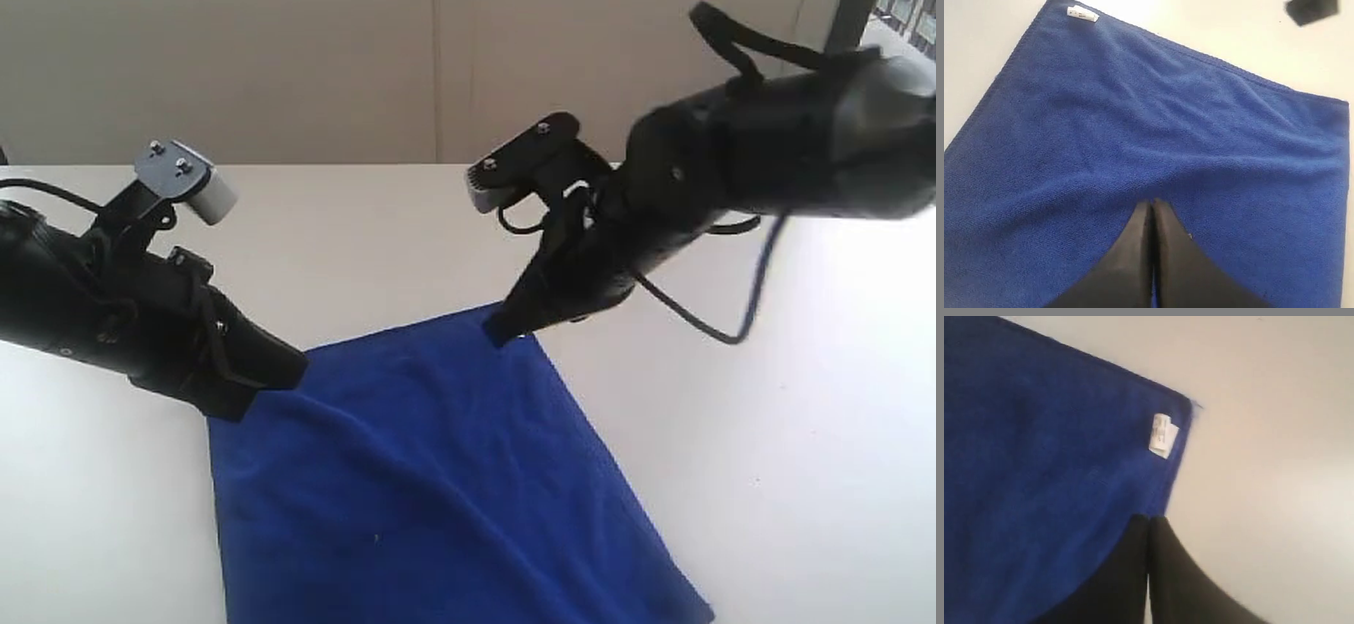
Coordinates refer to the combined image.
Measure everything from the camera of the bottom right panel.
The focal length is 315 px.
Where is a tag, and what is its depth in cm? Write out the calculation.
Location: (1162, 435)
Opposite edges: (1157, 454), (1168, 416)
Size in the image = √((1168 − 1157)² + (454 − 416)²) = 40 px
True size ≈ 3.0 cm
Distance from the camera = focal length × true size / size in the image = 315 × 3.0 / 40 = 23.6 cm
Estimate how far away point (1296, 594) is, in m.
0.226
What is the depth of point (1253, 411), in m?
0.255
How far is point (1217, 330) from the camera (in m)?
0.268
